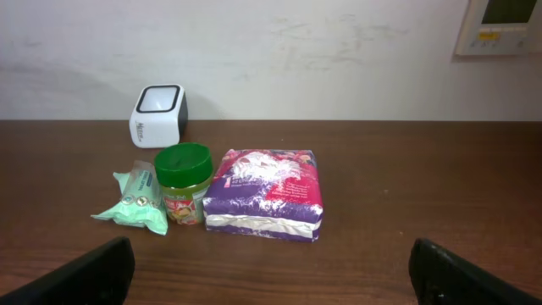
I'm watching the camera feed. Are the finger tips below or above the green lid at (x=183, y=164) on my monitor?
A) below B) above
A)
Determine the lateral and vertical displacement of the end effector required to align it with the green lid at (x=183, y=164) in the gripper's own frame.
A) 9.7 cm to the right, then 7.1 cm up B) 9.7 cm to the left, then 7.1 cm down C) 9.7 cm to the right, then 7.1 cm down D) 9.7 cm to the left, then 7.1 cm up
B)
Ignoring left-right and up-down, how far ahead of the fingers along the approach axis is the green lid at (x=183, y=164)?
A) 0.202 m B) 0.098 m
A)
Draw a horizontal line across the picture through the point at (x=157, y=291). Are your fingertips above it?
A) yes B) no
A)
